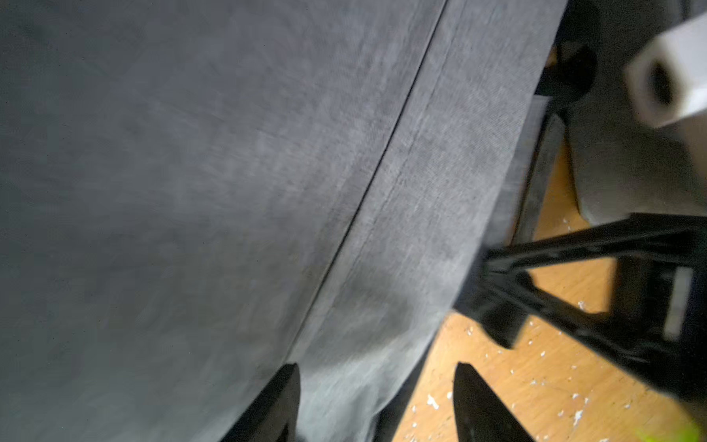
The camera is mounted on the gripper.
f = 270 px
Tell me the distance from the viewpoint to the spot at column 430, row 28.
[1] 4.0 inches
[2] 2.2 inches
[3] 7.2 inches
Answer: 1
When you look at this picture and think about how far things are from the camera, which would you say is nearer, the spot at column 656, row 252 or the spot at column 464, row 356?
[1] the spot at column 464, row 356
[2] the spot at column 656, row 252
Answer: 2
The spot at column 221, row 108 vs the spot at column 393, row 432: is the first one farther from the camera?
[1] Yes
[2] No
Answer: 2
Do you think the spot at column 330, row 441 or the spot at column 497, row 14 is closer to the camera?
[1] the spot at column 330, row 441
[2] the spot at column 497, row 14
Answer: 2
What's the distance between the spot at column 497, row 14 and the spot at column 430, row 28?
[1] 0.5 inches
[2] 1.0 inches
Answer: 2
